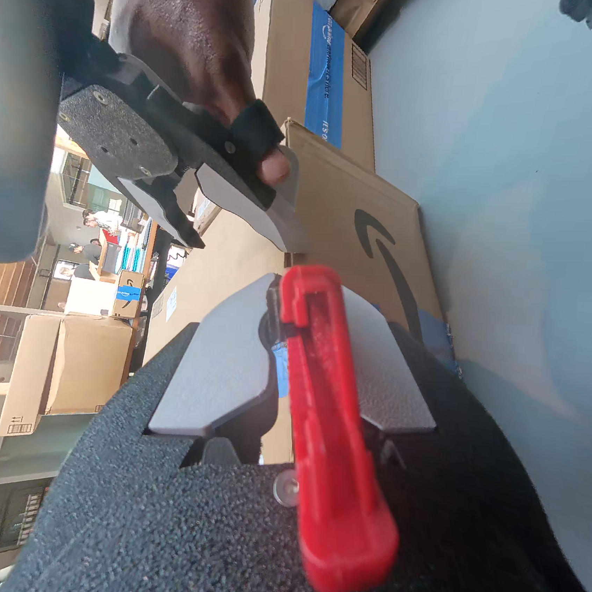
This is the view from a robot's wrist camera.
As the crow flies, the grey worktop near (502,215) to the red box cutter near (332,414) is 32.6 cm.
Of the grey worktop near (502,215) and the red box cutter near (332,414), the shallower in depth is the red box cutter.
The scene depth at point (56,336) is 135.6 cm.
The distance between the camera and point (130,591) comes out to 3.8 cm.
